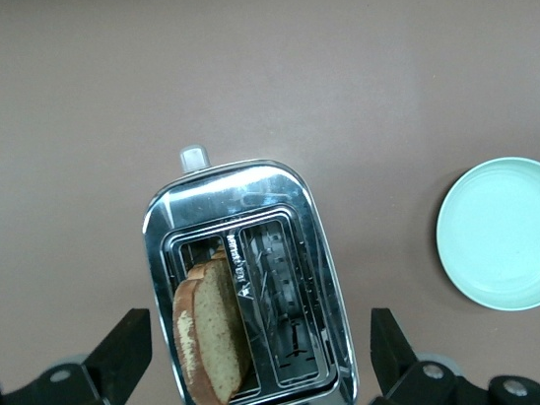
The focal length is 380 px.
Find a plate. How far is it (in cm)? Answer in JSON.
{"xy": [511, 228], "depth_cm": 50.8}
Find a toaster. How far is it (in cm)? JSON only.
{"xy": [250, 208], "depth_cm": 32.0}
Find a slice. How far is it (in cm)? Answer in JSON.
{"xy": [209, 335], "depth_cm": 29.1}
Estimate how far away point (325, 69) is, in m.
0.510
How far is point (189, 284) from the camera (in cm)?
29.6
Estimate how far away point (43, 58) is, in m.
0.502
